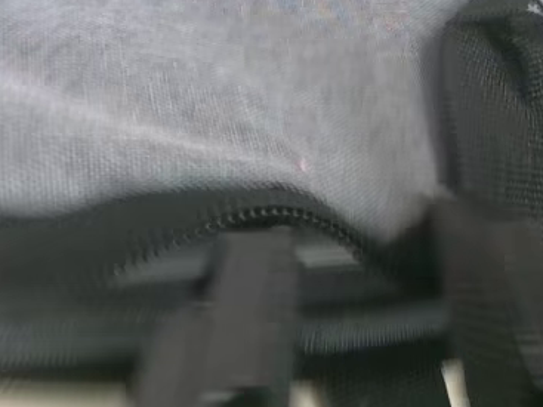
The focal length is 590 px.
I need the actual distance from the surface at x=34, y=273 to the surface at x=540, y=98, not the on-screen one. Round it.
About 12 cm
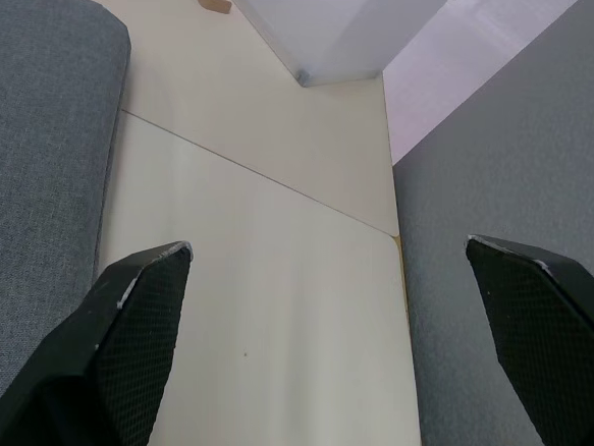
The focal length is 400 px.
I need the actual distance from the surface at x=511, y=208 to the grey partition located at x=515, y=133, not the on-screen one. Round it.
About 8 cm
